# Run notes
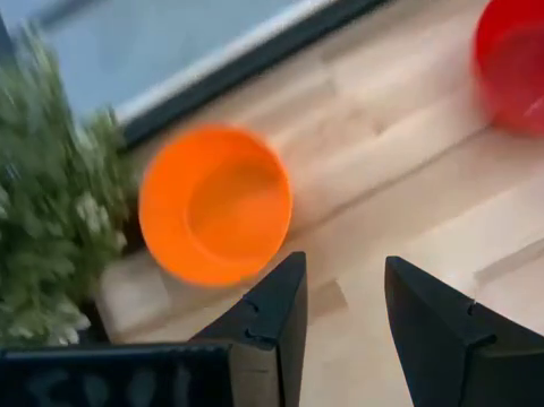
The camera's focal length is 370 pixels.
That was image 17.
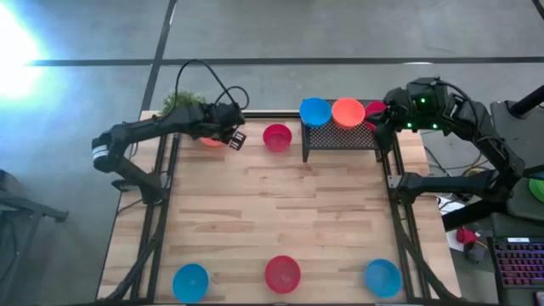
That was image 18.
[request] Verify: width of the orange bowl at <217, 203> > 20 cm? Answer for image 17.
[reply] No
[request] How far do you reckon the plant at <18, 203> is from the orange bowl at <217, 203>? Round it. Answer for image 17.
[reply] 16 cm
